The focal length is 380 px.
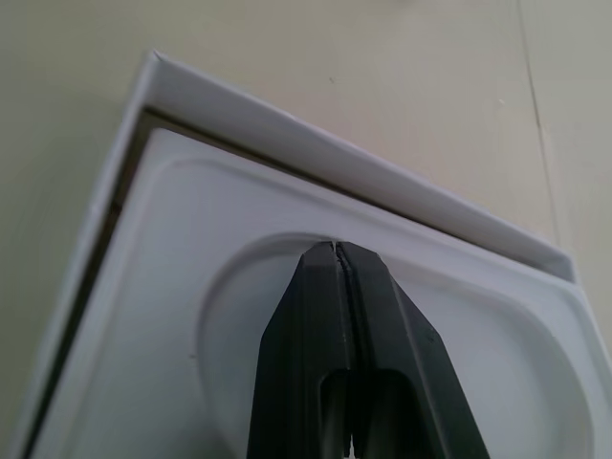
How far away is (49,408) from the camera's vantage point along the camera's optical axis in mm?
62

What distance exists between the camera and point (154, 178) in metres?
0.082

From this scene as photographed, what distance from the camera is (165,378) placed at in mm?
71

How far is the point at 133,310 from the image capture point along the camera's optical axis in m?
0.072

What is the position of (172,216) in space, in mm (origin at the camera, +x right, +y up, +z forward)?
(-28, 3, 82)

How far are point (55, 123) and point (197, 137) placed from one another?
0.032 m

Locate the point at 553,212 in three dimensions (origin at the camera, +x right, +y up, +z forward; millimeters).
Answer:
(152, 10, 226)

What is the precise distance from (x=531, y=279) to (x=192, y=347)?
116 millimetres

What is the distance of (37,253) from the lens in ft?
0.246

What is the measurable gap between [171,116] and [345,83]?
0.270 feet

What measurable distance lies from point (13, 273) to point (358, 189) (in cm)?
8.7

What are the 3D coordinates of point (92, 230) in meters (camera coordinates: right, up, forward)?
(-0.042, 0.000, 0.075)

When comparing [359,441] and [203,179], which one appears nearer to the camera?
[359,441]

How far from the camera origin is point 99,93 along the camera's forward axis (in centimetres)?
9.1

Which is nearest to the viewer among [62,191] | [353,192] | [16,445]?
[16,445]

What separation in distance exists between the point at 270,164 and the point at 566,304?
4.92 inches

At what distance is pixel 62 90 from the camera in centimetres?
9.0

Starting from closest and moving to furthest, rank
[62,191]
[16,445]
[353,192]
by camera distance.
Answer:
[16,445], [62,191], [353,192]

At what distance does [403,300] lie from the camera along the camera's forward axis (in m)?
0.070

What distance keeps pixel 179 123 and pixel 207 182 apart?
1.7 centimetres

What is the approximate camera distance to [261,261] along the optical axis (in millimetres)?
92

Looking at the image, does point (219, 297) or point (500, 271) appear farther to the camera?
point (500, 271)

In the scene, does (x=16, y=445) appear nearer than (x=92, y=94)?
Yes
